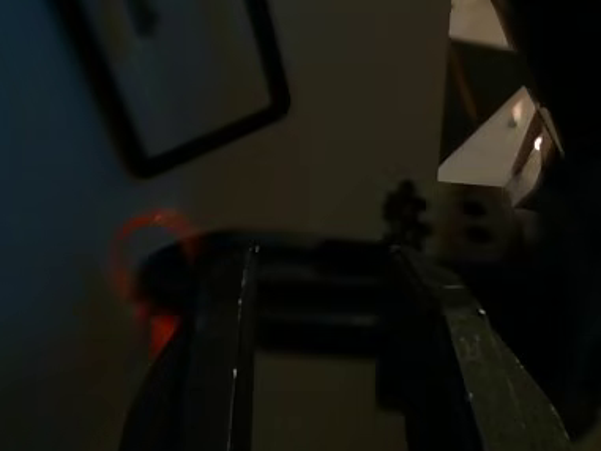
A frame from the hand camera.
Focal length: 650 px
> Which object has the greater depth, the surface at column 183, row 399 or the surface at column 78, row 54?
the surface at column 78, row 54
> how far away is the surface at column 436, row 207 from the camera in this shot
Use centimetres.
16.5 centimetres
> Tell me the distance between the camera and the surface at column 133, row 447. Use centimetres.
7.1 centimetres
> Give me the direct distance from the surface at column 436, row 207 to the surface at column 78, row 54. Use centimetres.
10.6 centimetres
> distance from camera to the surface at column 150, row 219? Use centimetres.
21.7 centimetres
